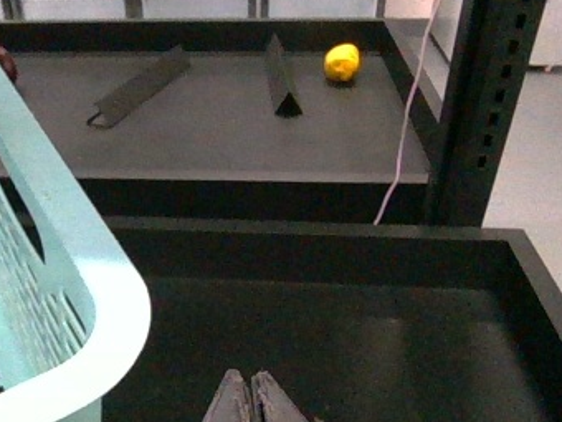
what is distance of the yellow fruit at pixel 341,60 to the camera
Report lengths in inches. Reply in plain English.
The yellow fruit at pixel 341,60 appears at a camera distance of 53.0 inches.
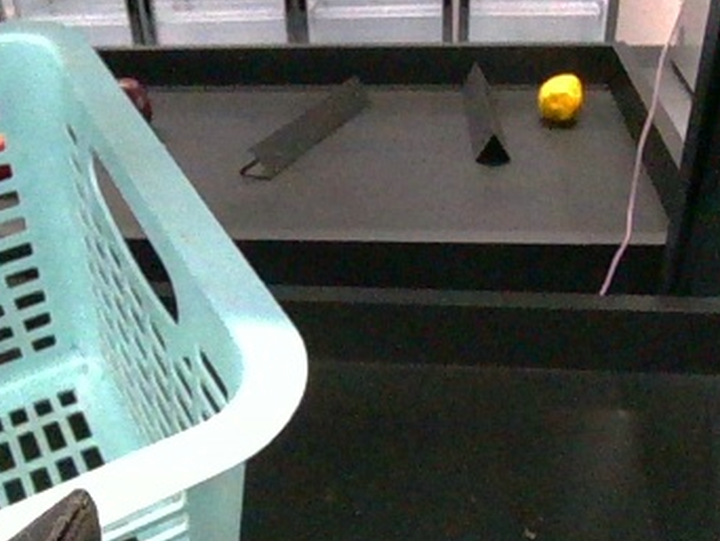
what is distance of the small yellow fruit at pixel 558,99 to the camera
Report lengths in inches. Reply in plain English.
The small yellow fruit at pixel 558,99 appears at a camera distance of 52.6 inches.
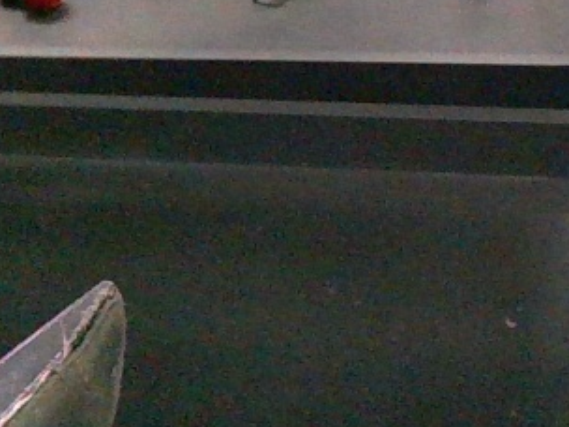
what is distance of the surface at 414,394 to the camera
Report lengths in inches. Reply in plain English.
The surface at 414,394 appears at a camera distance of 23.0 inches.
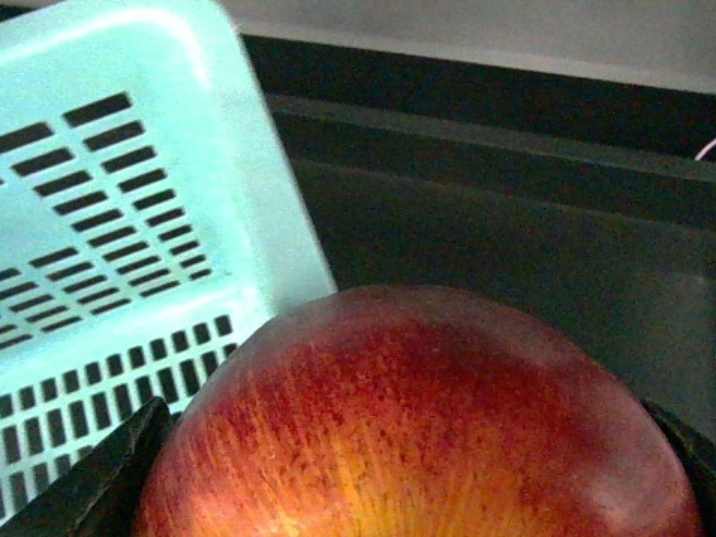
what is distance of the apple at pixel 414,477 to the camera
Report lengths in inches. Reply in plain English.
The apple at pixel 414,477 appears at a camera distance of 2.4 inches.
